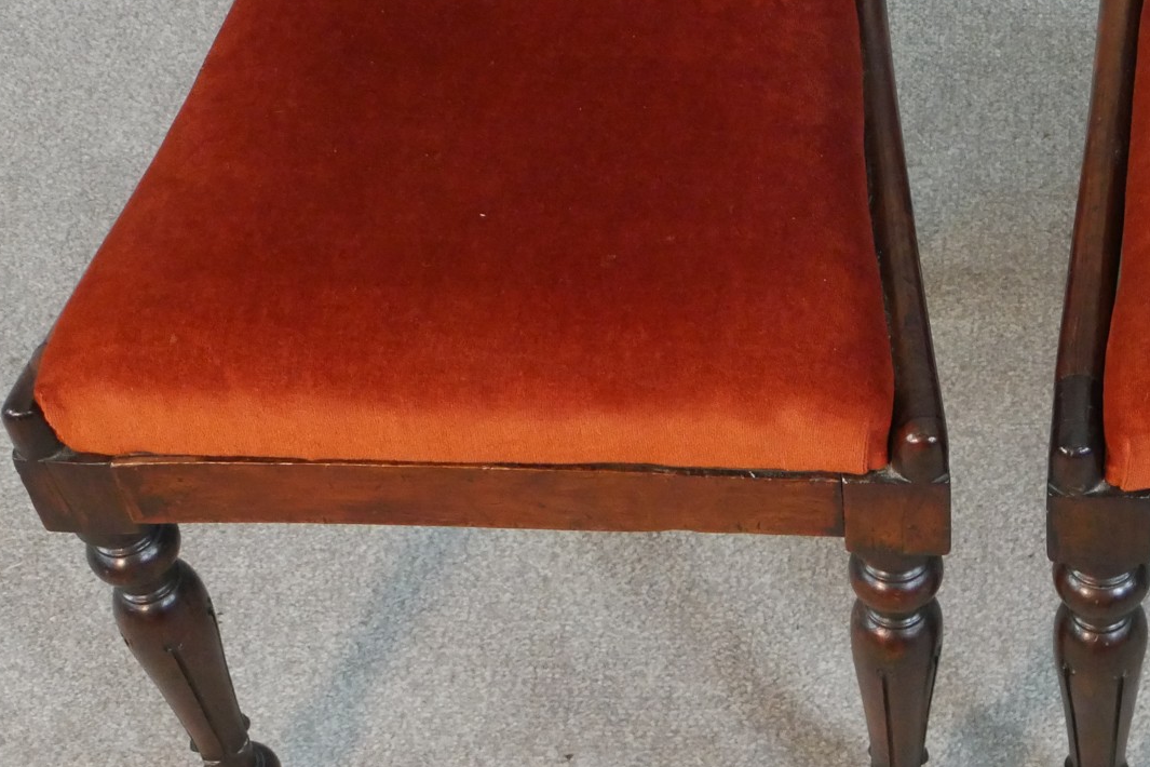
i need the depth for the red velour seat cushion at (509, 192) Approximately 1.63 meters
